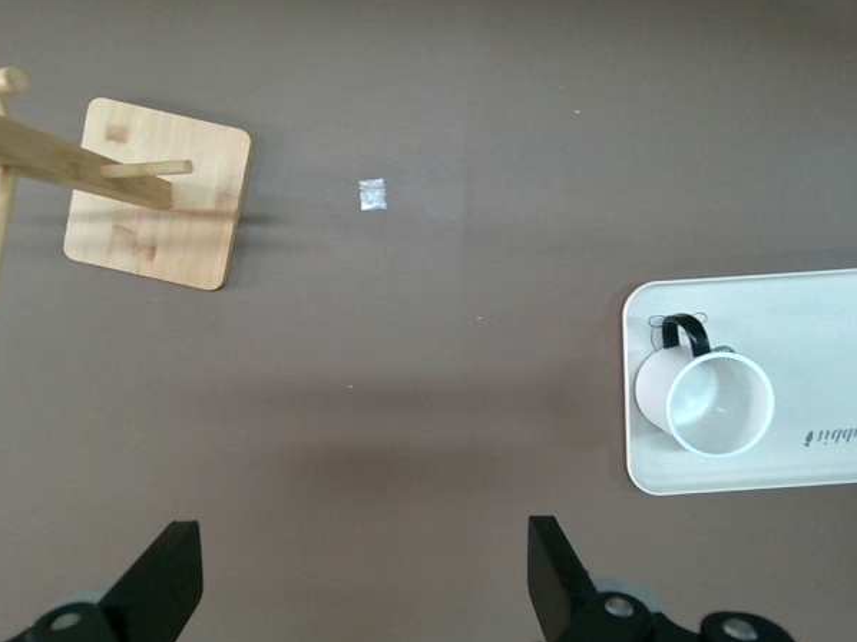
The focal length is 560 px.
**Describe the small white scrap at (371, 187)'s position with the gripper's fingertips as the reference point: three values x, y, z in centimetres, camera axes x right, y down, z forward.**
(-2.0, -19.5, 38.3)

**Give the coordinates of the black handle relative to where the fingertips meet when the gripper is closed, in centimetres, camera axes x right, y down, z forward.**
(26.6, -6.1, 32.7)

